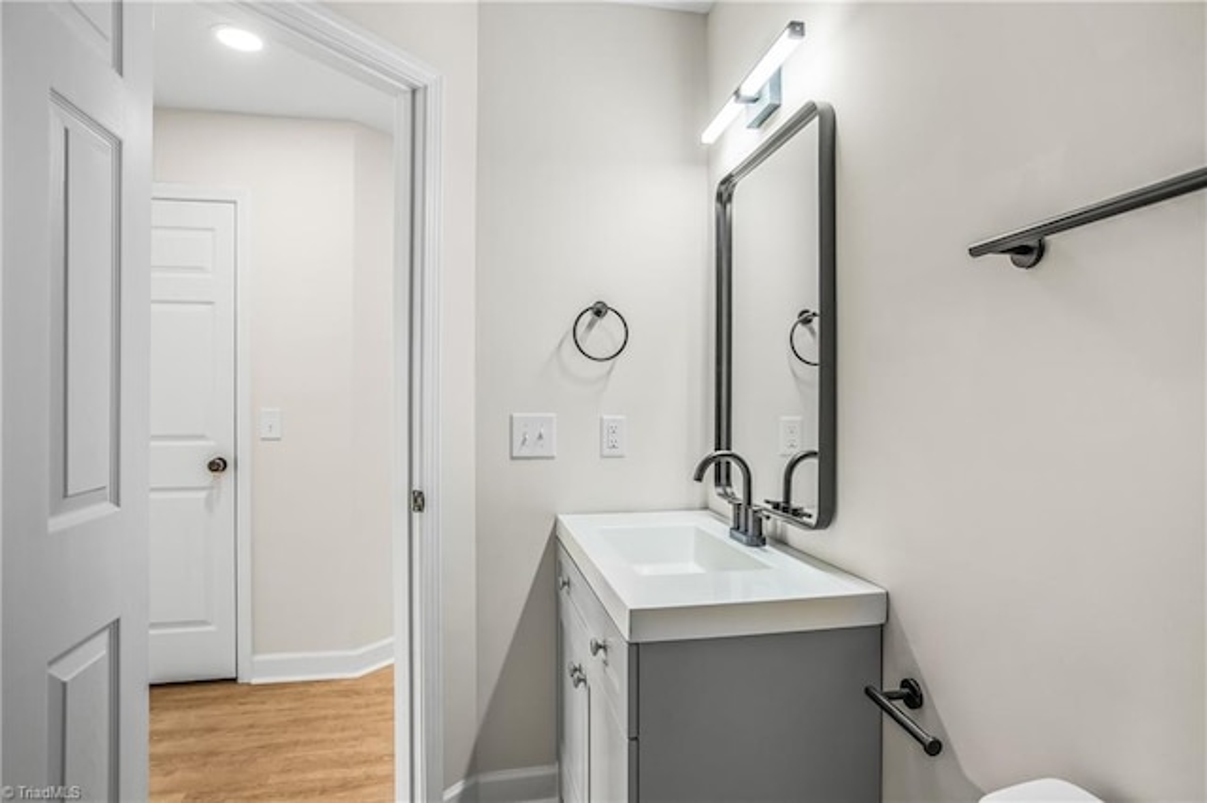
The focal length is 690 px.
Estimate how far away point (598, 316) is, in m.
2.084
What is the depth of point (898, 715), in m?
1.168
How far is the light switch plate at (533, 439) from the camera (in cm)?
205.5
